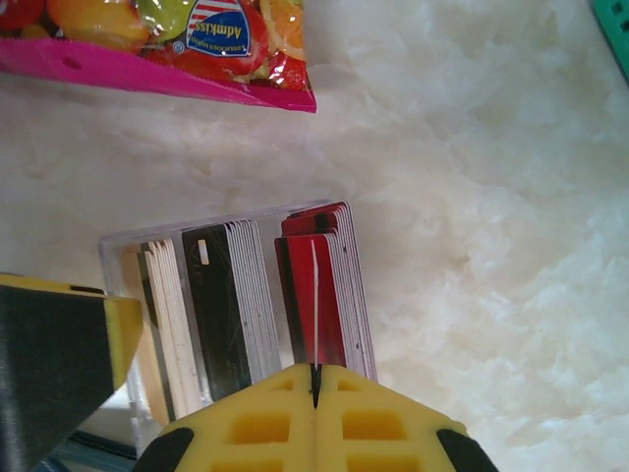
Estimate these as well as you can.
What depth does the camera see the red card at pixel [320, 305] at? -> ~14.2 cm.
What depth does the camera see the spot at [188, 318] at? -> ~16.0 cm.
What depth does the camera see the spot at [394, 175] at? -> ~21.8 cm.
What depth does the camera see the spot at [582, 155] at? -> ~22.7 cm.
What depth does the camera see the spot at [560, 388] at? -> ~23.2 cm.
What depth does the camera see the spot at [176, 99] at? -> ~20.5 cm.
